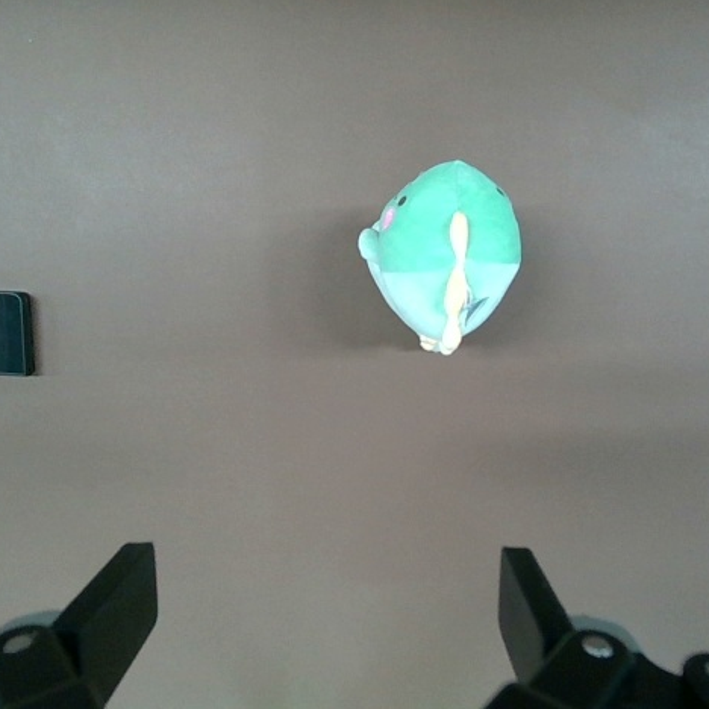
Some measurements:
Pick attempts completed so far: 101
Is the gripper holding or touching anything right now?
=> No, nothing.
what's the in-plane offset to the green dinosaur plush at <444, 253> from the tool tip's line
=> Right: 62 mm and up: 96 mm.
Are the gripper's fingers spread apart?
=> Yes, the two fingers are spread apart.
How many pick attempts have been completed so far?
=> 101 pick attempts have been completed so far.
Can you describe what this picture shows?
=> A rounded teal and pale blue plush toy rests on a plain greyish surface, with a dark object at the left edge and two black gripper fingers at the bottom.
